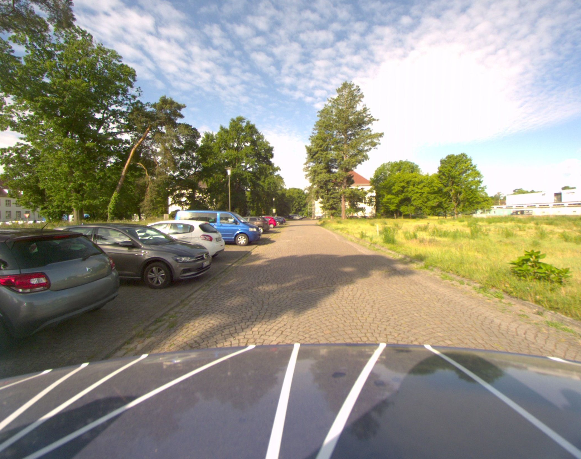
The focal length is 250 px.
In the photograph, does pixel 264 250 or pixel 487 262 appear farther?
pixel 264 250

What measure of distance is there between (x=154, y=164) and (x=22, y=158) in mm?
34830

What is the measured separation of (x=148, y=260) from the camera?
19.2ft

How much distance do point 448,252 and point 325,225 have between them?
28295 millimetres

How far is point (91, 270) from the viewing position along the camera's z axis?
3.91 meters

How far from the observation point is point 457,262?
281 inches

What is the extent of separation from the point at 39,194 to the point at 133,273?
67344mm

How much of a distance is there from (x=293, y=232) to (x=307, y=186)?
37.2 metres

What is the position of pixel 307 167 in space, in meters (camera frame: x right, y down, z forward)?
(4.04, -14.58, 58.25)

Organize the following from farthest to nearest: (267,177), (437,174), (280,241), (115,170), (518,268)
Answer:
(267,177) → (437,174) → (115,170) → (280,241) → (518,268)

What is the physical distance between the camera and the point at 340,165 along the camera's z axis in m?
54.1

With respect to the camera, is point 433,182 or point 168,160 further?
point 433,182

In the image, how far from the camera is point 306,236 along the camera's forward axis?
19.4m

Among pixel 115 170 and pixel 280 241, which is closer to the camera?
pixel 280 241

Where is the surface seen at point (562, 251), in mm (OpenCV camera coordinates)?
(10320, 814, 9338)

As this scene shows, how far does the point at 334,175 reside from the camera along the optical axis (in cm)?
5241

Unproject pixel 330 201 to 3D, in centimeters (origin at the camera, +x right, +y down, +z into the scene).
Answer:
(879, -605, 5450)

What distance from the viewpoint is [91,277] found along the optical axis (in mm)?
3892

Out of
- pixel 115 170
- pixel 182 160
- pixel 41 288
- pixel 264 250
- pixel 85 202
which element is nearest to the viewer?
pixel 41 288

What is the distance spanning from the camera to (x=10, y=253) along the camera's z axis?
3.22 meters

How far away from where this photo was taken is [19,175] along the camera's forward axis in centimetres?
5312

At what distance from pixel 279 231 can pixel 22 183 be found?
54.6 meters

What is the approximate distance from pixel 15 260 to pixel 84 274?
28.6 inches
